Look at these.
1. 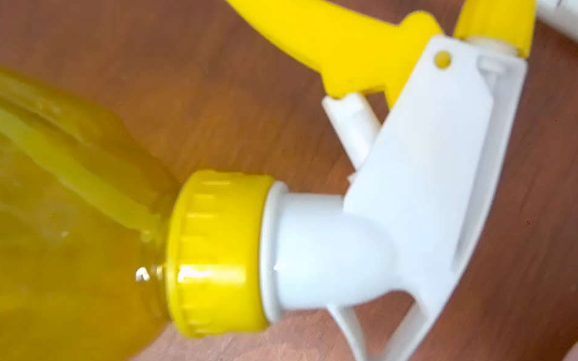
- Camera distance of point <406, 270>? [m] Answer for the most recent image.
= 0.083
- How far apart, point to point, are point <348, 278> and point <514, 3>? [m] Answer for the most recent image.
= 0.068
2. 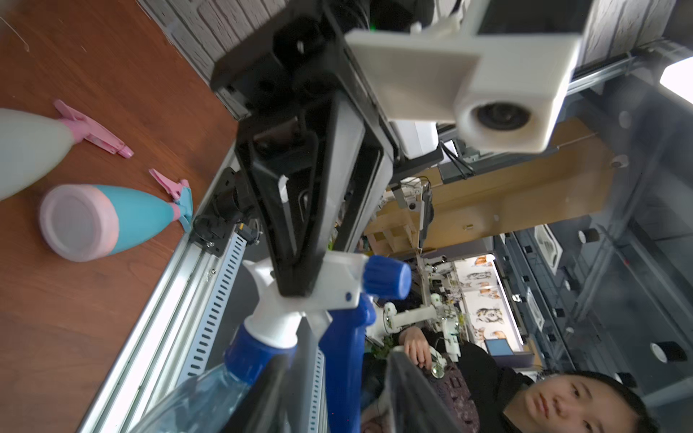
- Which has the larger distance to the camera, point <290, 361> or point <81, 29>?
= point <81, 29>
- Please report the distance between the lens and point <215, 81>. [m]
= 0.116
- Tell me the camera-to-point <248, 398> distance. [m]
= 0.069
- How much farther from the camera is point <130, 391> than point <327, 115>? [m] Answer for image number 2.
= 0.220
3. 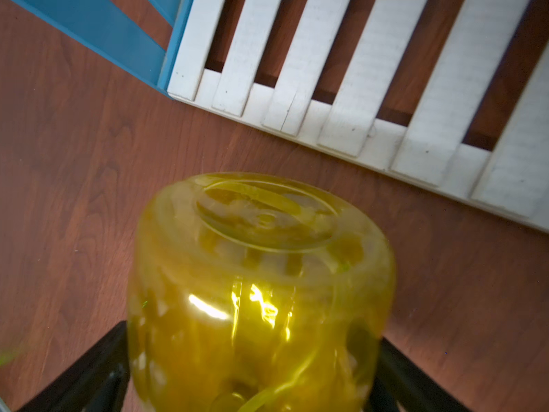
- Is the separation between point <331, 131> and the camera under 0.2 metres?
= yes
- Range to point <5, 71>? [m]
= 0.199
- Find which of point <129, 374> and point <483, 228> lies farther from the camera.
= point <483, 228>
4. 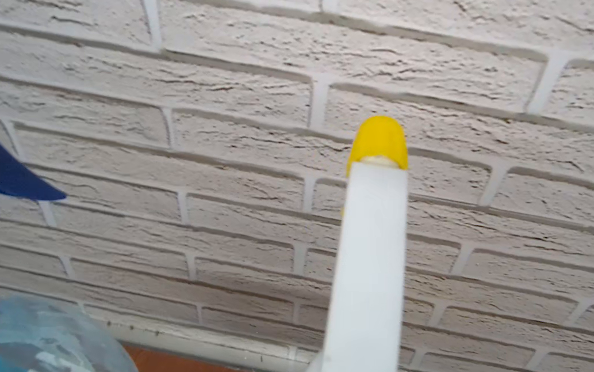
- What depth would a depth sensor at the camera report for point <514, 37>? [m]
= 0.265
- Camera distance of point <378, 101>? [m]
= 0.313
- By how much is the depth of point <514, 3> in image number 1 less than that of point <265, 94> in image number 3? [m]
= 0.041
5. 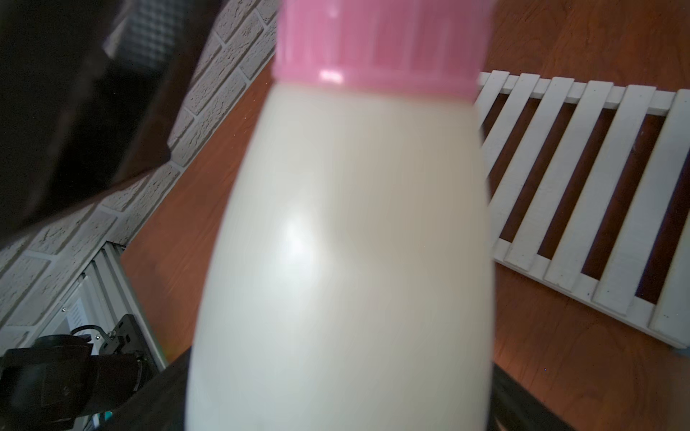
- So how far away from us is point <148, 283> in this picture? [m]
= 0.434
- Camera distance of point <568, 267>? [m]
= 0.208
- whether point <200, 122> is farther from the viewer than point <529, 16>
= yes
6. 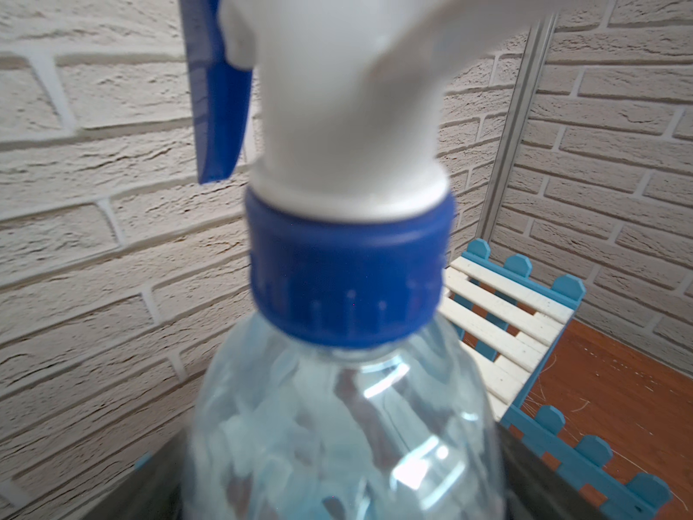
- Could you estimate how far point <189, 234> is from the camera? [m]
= 0.303
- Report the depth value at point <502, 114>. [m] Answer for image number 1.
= 0.084
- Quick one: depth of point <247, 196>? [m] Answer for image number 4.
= 0.400
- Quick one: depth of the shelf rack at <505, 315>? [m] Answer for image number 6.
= 0.215
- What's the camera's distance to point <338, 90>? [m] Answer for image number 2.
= 0.100
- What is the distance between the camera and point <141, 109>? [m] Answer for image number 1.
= 0.181
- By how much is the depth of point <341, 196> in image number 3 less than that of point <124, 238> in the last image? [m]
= 0.133
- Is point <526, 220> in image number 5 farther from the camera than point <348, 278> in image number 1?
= yes
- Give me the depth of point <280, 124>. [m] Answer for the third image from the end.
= 0.347
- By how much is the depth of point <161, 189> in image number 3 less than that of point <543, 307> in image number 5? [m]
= 0.059
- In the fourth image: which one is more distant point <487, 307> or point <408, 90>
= point <487, 307>
